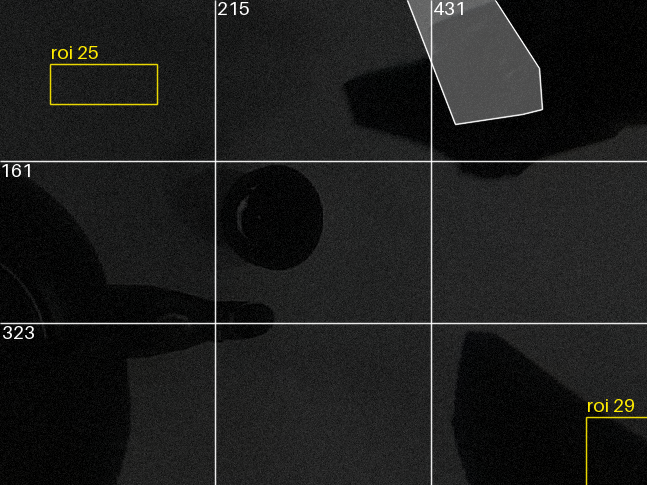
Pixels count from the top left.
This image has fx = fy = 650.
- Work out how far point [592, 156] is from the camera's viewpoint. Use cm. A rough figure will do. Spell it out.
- forty-nine centimetres
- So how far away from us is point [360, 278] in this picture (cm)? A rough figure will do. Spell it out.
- thirty-eight centimetres
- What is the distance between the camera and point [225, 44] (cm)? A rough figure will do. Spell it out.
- thirty-four centimetres
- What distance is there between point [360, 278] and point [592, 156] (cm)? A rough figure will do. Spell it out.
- twenty-two centimetres
